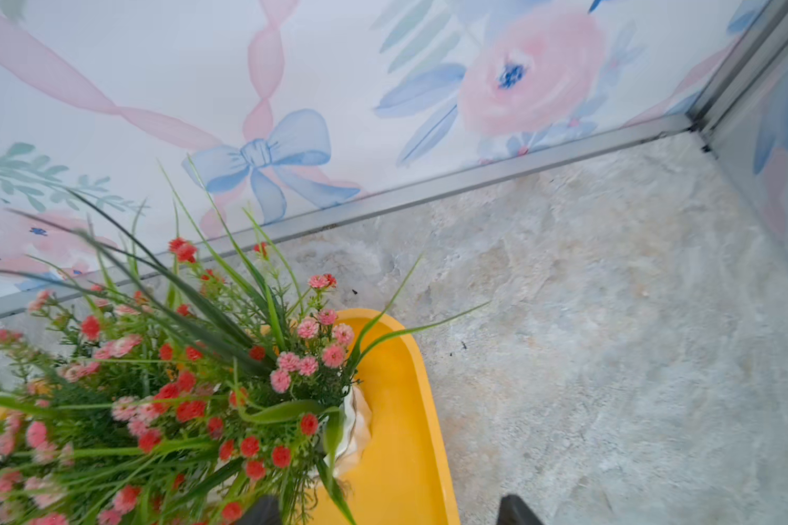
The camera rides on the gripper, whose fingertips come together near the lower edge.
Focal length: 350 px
Prompt: What's the spacing between the jaw tips and the pink potted gypsophila?
Response: Approx. 15.6 cm.

